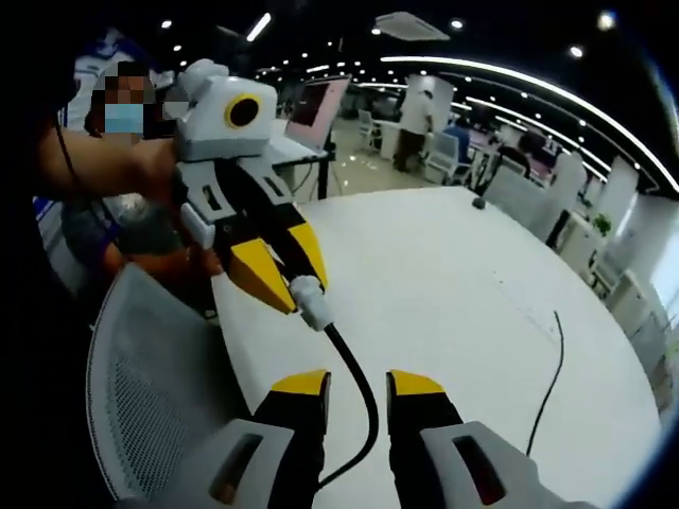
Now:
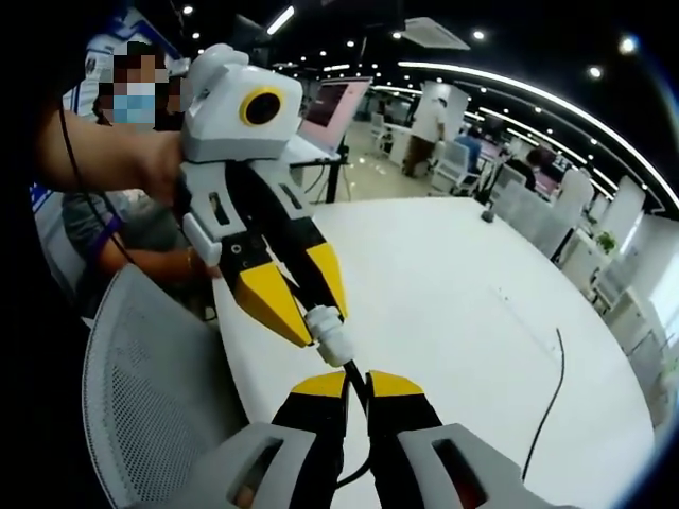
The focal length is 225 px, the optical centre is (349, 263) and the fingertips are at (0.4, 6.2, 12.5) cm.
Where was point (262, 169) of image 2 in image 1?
[247, 165]
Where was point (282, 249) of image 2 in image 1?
[268, 231]
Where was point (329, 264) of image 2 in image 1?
[309, 241]
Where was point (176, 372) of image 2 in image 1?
[178, 365]
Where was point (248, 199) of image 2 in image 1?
[237, 191]
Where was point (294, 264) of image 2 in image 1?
[279, 244]
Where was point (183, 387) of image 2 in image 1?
[184, 379]
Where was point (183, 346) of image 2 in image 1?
[184, 340]
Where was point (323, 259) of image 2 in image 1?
[303, 236]
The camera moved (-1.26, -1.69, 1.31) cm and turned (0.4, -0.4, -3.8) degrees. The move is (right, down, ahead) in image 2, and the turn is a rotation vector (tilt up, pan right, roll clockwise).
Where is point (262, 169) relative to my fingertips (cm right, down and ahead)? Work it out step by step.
In image 1: (247, 165)
Lens distortion: too large to triangulate
Estimated depth ≈ 13.5 cm
Right of the camera ≈ -5.9 cm
Down from the camera ≈ -6.4 cm
From the fingertips = (right, down, depth) - fingertips = (-5.9, -6.4, 13.5) - (0.4, 6.2, 12.5) = (-6.3, -12.6, 1.0) cm
Between the fingers? no
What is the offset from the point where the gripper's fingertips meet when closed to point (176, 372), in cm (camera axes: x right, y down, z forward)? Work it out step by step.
In image 1: (178, 365)
Lens distortion: too large to triangulate
Estimated depth ≈ 18.5 cm
Right of the camera ≈ -20.8 cm
Down from the camera ≈ 13.1 cm
From the fingertips = (right, down, depth) - fingertips = (-20.8, 13.1, 18.5) - (0.4, 6.2, 12.5) = (-21.2, 6.9, 6.0) cm
Between the fingers? no
